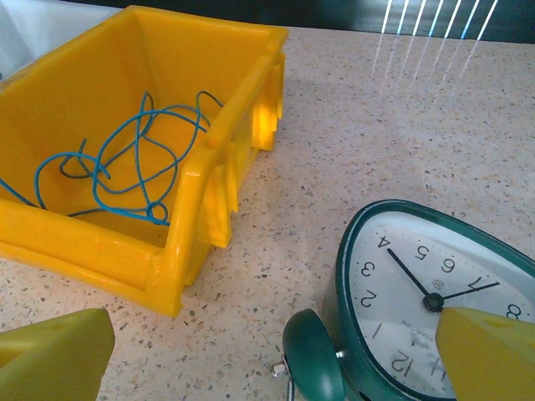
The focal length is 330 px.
The yellow plastic bin @ 80,91 — how far ahead of the fingertips along the approach axis (centimeters)? Roughly is fine.
14
Need to know: does aligning with the yellow plastic bin @ 80,91 require a leftward move of the jaws?
Yes
Using the camera on my hand, how far up or down is the yellow plastic bin @ 80,91 from where I point (centimeters)? Roughly is fine. Positive means up.
+5
